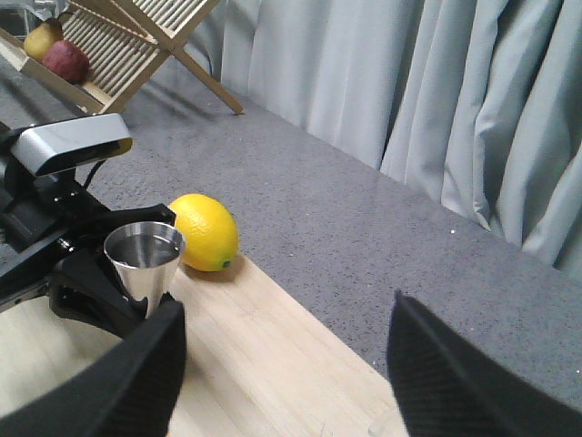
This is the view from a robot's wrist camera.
Please determine whether pixel column 47, row 110 is closer to the camera than pixel column 537, row 376. Reply YES or NO.
=> NO
Please determine whether pixel column 298, row 28 is closer to the camera than pixel column 68, row 228. Reply YES or NO.
=> NO
Please determine whether pixel column 298, row 213 is closer to the camera than pixel column 131, row 292. Reply YES or NO.
=> NO
What is the direct line distance between pixel column 131, row 292 and pixel column 47, row 110? (Unit: cm)
=> approximately 64.3 cm
Compute the depth of pixel column 318, row 236 in camera coordinates. (Unit: cm)
=> approximately 55.0 cm
Find the distance between pixel column 298, row 213 and pixel column 318, row 236. (Unit: cm)
=> approximately 5.6 cm
need distance pixel column 298, row 28 to pixel column 68, row 228
(Unit: cm)
=> approximately 61.8 cm
